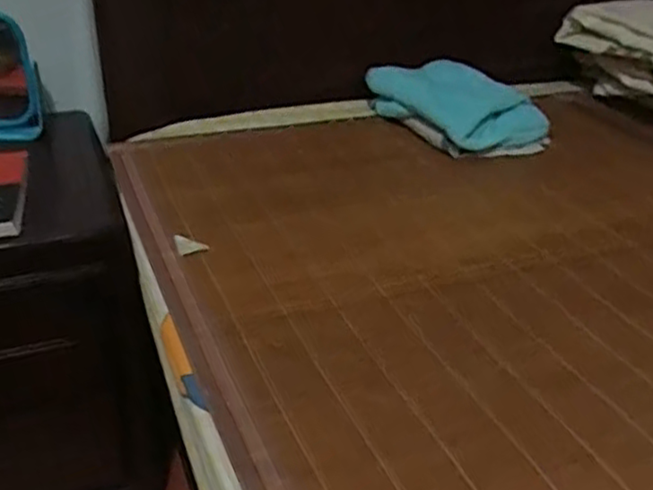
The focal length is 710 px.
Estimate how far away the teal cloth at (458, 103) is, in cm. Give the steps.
Endpoints: (370, 68), (543, 149)
Actual size ≈ 28.0 cm
Apparent size = √((543 - 370)² + (149 - 68)²) = 191 px
Distance from the camera = focal length · actual size / apparent size = 710 · 28.0 / 191 = 104.1 cm
